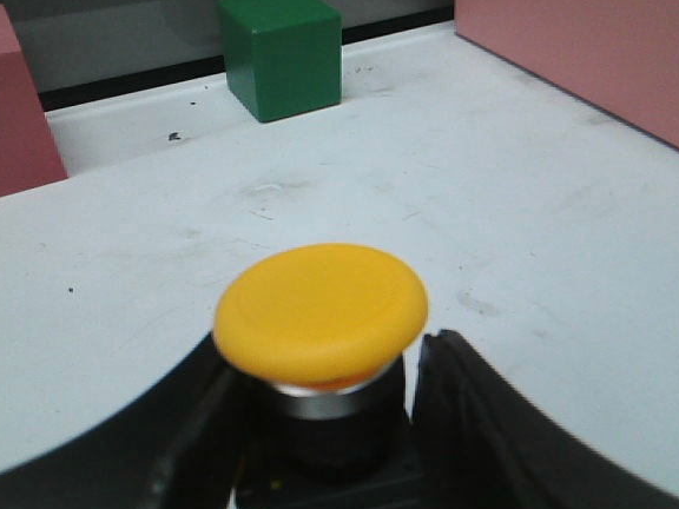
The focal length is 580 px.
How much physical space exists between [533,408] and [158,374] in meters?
0.131

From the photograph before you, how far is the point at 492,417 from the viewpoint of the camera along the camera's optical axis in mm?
84

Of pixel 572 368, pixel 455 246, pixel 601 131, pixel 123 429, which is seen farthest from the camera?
pixel 601 131

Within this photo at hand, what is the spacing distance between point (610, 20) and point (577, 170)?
3.00 inches

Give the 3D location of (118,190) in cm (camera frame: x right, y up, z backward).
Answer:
(-9.8, 2.9, -25.9)

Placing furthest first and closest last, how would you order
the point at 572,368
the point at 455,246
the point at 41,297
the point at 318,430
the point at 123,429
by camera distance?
the point at 455,246 → the point at 41,297 → the point at 572,368 → the point at 318,430 → the point at 123,429

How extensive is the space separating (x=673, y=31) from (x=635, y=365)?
0.158 meters

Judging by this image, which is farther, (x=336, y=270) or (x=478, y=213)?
(x=478, y=213)

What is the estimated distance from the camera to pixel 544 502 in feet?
0.223

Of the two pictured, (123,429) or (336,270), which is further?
(336,270)

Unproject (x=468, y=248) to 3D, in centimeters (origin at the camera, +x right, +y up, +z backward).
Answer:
(5.2, 0.3, -23.1)

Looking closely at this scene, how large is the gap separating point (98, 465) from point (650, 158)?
0.282m

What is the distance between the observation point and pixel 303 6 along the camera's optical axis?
294 mm

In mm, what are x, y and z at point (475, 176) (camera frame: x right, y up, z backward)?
(64, 37, -269)

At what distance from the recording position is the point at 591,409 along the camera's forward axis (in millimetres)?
175

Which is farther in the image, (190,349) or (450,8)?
(450,8)

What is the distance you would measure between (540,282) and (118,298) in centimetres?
15.4

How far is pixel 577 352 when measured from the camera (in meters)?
0.191

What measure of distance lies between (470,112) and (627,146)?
0.263 feet

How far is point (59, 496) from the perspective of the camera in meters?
0.063

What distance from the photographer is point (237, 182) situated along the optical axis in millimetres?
264

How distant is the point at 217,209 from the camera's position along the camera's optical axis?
249 millimetres

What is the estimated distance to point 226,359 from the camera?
98mm
